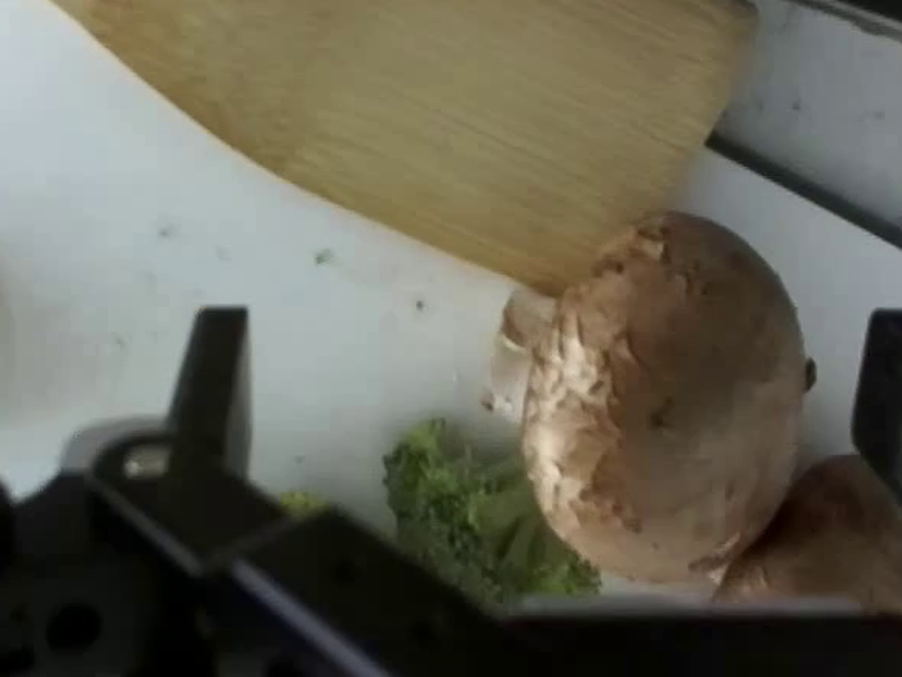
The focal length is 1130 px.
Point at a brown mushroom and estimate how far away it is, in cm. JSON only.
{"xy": [662, 403], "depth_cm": 16.2}
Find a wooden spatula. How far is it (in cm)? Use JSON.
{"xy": [435, 53], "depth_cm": 18.3}
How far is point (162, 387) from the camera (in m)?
0.21
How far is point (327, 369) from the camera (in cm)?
21.2
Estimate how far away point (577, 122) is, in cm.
18.7
